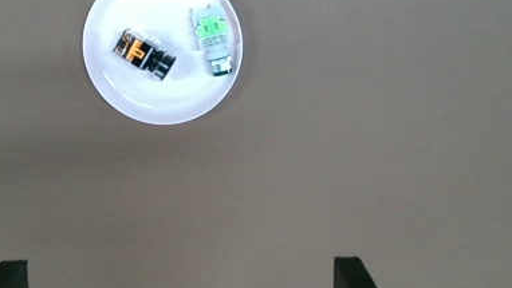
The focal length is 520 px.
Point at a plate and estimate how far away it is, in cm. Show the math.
Location: (150, 0)
Edge pixels: (83, 44), (241, 44)
Size in pixels = 241 - 83 = 158 px
Actual size: about 18.3 cm
Depth = focal length * actual size / size in pixels = 520 * 18.3 / 158 = 60.2 cm
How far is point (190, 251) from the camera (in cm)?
66.1
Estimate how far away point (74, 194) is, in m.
0.65
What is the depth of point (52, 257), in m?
0.66
